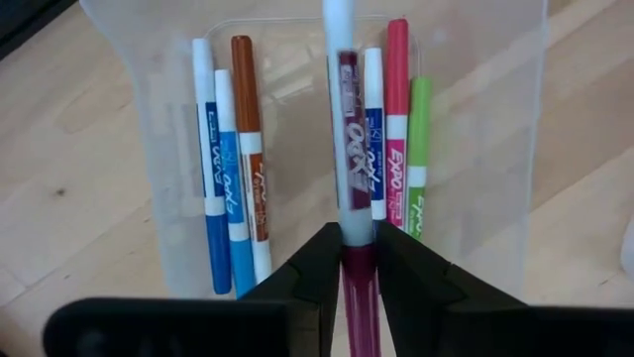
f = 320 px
Sharing only one half of the picture, right or left, which half would mostly leave out the tub at (149,118)?
=> right
Suppose a toy car drives from the tub at (149,118) straight to the photo's right side. Does it have to cross the middle of the photo?
=> yes
